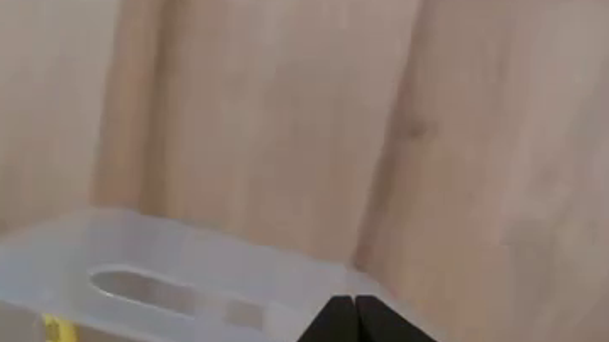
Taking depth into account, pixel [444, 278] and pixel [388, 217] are 3.2 centimeters apart.
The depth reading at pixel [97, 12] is 17.6 centimeters.
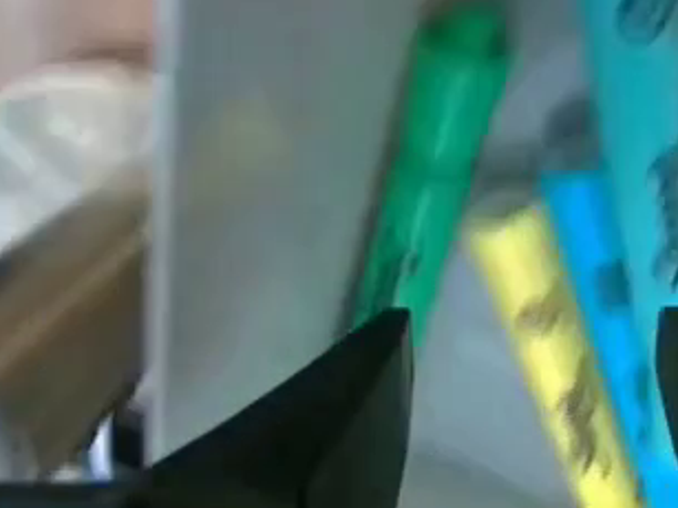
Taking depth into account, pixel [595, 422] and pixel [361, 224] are 6.9 centimeters apart.
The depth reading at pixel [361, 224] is 15.6 centimeters.
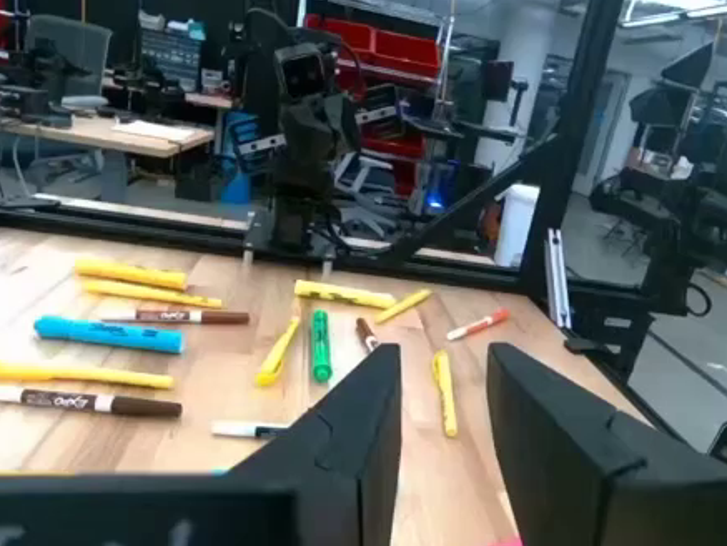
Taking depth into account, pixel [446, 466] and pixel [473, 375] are 15.7 centimeters apart.
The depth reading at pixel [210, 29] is 409.7 centimeters.
